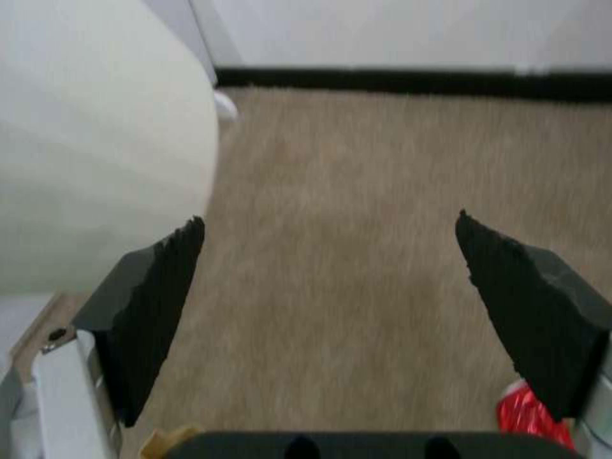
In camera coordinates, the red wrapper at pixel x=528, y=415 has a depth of thirty-five centimetres.
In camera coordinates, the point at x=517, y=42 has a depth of sixty-one centimetres.
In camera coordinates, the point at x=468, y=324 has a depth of forty-six centimetres.
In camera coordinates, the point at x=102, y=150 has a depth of nineteen centimetres.
